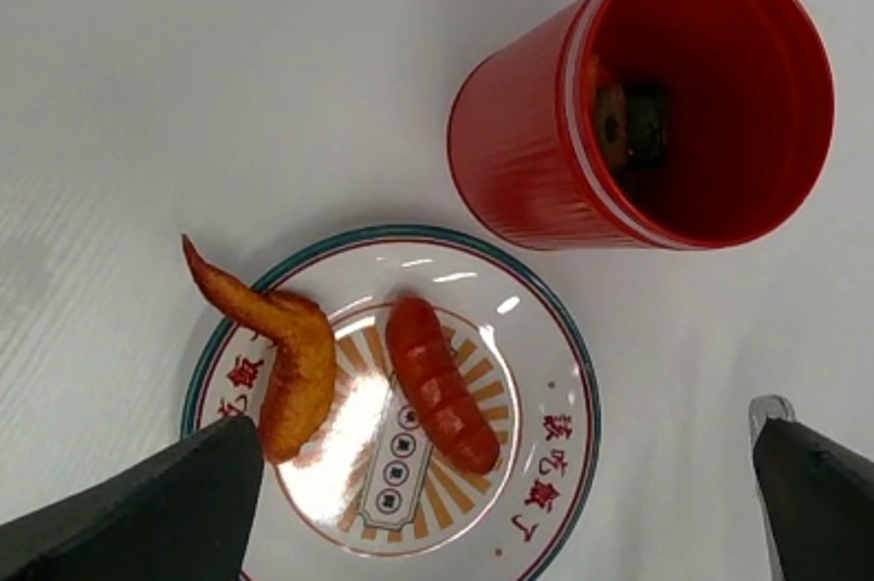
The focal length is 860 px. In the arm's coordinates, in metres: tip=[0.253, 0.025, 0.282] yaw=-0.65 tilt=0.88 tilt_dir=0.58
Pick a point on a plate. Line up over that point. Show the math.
Plate: pixel (381, 544)
Spot straight below the gripper: (310, 340)
Offset right in the picture ≈ 0.038 m
Offset up in the picture ≈ -0.103 m
Picture right, in the arm's axes = (cos(yaw), sin(yaw)) = (cos(-0.65), sin(-0.65)) = (0.796, -0.605)
Picture up, in the arm's axes = (-sin(yaw), cos(yaw)) = (0.605, 0.796)
Move = offset right × picture right + offset up × picture up = 0.038 × (0.796, -0.605) + (-0.103) × (0.605, 0.796) = (-0.032, -0.105) m
Goal = tip + move = (0.253, 0.025) + (-0.032, -0.105) = (0.221, -0.080) m
Length of the move = √((-0.032)² + (-0.105)²) = 0.110 m
Lined up to begin with (within 0.02 m)? 0.110 ≥ 0.02, so no
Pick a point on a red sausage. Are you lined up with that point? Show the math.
Red sausage: pixel (450, 417)
Spot straight below the gripper: (310, 340)
Offset right in the picture ≈ 0.065 m
Offset up in the picture ≈ -0.037 m
Picture right, in the arm's axes = (cos(yaw), sin(yaw)) = (cos(-0.65), sin(-0.65)) = (0.796, -0.605)
Picture up, in the arm's axes = (-sin(yaw), cos(yaw)) = (0.605, 0.796)
Move = offset right × picture right + offset up × picture up = 0.065 × (0.796, -0.605) + (-0.037) × (0.605, 0.796) = (0.029, -0.069) m
Goal = tip + move = (0.253, 0.025) + (0.029, -0.069) = (0.282, -0.044) m
Length of the move = √(0.029² + (-0.069)²) = 0.075 m
Lined up (within 0.02 m)? 0.075 ≥ 0.02, so no
